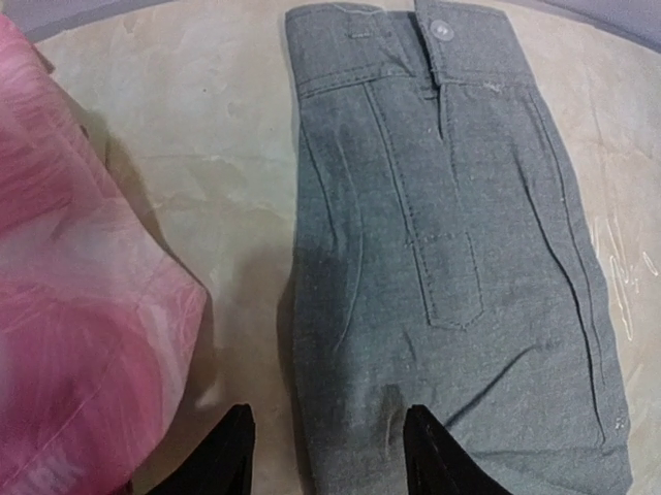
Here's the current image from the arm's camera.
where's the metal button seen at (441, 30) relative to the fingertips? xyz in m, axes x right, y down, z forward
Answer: (0.054, -0.154, 0.048)
